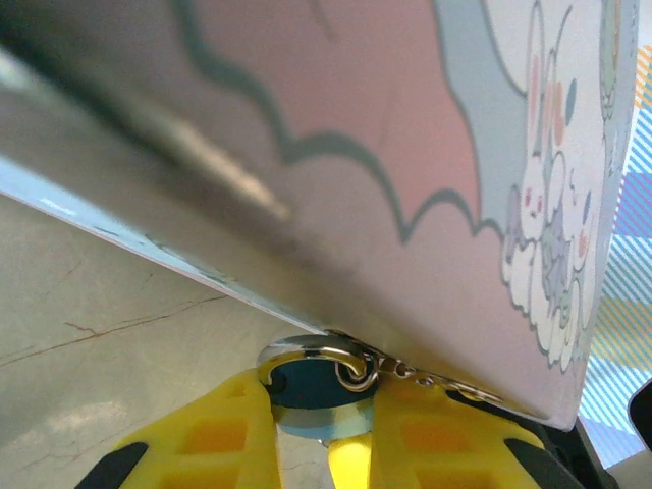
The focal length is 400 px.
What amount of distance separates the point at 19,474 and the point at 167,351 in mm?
38

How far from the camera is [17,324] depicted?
78 millimetres

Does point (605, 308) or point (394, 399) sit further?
point (605, 308)

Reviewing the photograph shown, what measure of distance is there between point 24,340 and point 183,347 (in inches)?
1.53

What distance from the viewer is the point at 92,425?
0.308 feet

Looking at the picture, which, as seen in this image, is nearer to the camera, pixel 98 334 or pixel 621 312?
pixel 98 334

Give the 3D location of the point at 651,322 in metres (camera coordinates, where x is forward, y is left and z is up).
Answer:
(0.529, -0.443, -0.102)

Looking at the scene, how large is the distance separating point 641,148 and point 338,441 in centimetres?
64.8

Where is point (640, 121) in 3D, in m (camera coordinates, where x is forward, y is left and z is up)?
(0.547, -0.442, 0.172)

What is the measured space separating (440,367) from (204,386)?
7.9cm

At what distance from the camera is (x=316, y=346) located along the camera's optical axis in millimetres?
76

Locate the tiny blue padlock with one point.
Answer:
(311, 391)

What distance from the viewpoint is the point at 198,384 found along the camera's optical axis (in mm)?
117

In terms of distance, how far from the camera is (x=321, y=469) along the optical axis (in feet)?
0.595

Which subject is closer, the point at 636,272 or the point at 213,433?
the point at 213,433

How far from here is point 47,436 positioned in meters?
0.086

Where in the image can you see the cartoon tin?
(428, 152)

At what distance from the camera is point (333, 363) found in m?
0.080

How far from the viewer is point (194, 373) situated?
0.378 feet
